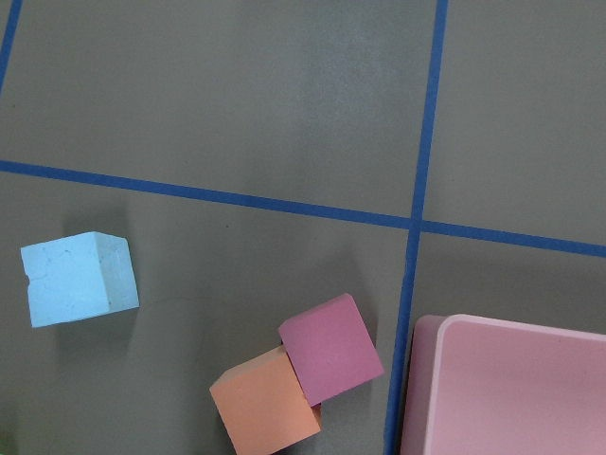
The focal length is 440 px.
Question: What's the distance between the surface at 106,399 and the surface at 541,430?
Answer: 376 mm

Question: Quick one: depth of the surface at 120,375?
Answer: 385 mm

Question: What distance separates the surface at 194,393 from the camera?
Answer: 381 mm

Question: What's the camera depth reading for the surface at 509,369?
Answer: 374 mm

Question: how far away is the surface at 106,399 from the camera in this shot
Answer: 383 mm

